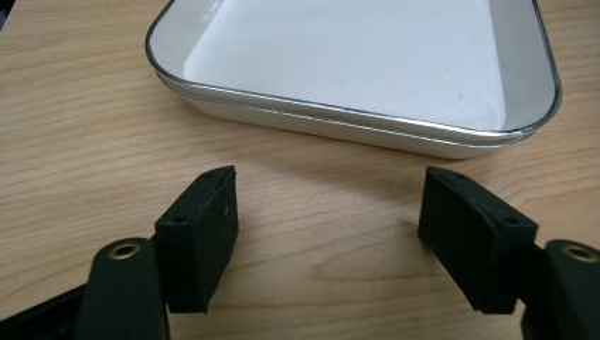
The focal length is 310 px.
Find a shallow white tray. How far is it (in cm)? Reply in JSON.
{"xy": [367, 64], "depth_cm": 14.8}
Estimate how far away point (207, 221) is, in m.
0.071
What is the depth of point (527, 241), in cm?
6.5
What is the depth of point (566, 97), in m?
0.149
